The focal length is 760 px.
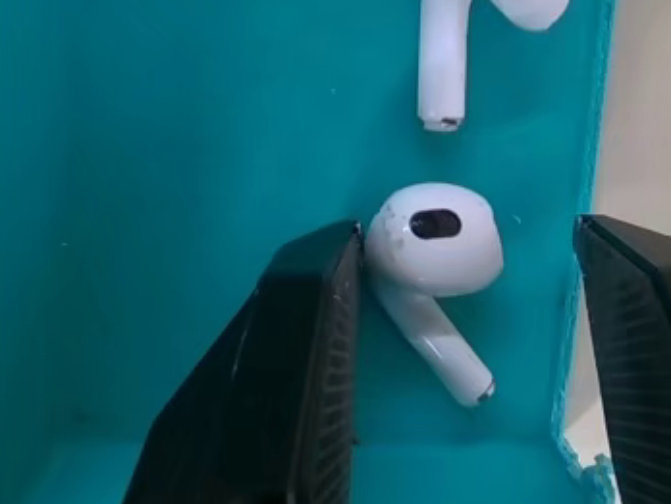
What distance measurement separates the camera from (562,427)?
11.7 cm

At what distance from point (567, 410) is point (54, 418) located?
0.243 feet

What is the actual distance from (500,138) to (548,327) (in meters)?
0.029

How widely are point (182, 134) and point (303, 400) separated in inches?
2.09

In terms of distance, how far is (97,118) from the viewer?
0.106 meters

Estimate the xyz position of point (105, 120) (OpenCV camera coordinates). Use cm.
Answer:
(-3.1, -1.8, 10.6)

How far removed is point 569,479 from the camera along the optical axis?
0.362 ft

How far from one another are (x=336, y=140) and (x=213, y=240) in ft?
0.074

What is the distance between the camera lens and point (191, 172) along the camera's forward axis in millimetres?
108

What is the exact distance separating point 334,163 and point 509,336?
3.7 cm

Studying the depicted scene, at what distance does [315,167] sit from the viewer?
0.350 ft

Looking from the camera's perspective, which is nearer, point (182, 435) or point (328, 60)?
point (182, 435)

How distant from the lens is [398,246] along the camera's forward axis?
9.9 centimetres

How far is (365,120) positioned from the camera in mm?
105

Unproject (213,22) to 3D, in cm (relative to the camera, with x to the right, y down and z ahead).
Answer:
(-1.6, -3.1, 10.2)

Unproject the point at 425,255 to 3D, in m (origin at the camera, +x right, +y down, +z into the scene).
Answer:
(0.012, 0.000, 0.098)

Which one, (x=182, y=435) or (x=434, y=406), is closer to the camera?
(x=182, y=435)

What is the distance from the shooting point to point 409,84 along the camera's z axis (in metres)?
0.105

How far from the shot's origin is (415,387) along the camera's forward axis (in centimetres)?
11.5
